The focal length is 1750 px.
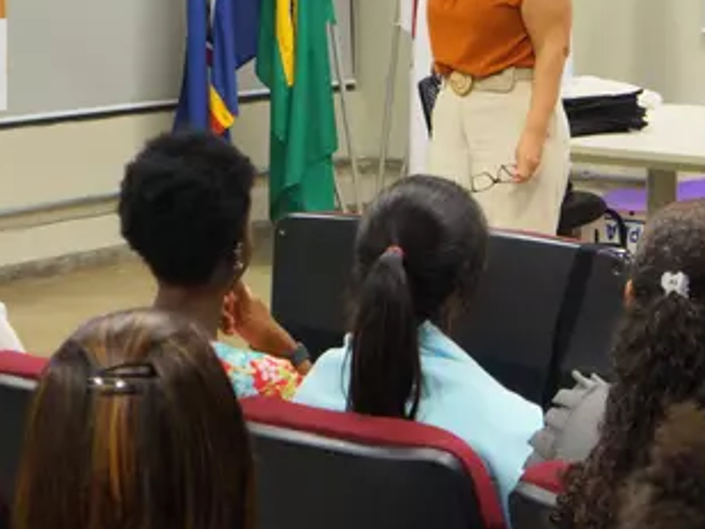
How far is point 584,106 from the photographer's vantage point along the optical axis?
511cm

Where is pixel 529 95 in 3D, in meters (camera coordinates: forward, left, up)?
(4.43, -0.45, 0.43)

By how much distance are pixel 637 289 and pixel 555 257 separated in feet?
3.62

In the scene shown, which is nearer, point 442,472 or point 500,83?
point 442,472

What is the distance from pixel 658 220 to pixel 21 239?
513 centimetres

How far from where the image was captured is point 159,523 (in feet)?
4.53

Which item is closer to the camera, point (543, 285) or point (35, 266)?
point (543, 285)

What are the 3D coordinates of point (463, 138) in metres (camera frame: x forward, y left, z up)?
(4.53, -0.29, 0.33)

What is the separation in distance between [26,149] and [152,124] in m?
0.62

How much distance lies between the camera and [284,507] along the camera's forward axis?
2168 millimetres

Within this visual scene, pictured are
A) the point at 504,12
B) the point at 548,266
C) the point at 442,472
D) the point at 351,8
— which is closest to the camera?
the point at 442,472

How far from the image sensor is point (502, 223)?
179 inches

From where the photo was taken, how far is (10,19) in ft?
22.2

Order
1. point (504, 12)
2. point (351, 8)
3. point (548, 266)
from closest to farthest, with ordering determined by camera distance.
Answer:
1. point (548, 266)
2. point (504, 12)
3. point (351, 8)

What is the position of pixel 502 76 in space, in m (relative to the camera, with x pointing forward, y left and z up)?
(4.44, -0.38, 0.48)

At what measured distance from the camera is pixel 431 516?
2028mm

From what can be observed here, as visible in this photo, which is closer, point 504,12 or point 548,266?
point 548,266

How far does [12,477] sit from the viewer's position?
2550 millimetres

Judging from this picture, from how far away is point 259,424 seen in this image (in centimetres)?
213

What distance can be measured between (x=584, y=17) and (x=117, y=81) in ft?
6.52

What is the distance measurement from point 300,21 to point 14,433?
4.83m

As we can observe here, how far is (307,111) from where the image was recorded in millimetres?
7155

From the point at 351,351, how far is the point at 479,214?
38 cm
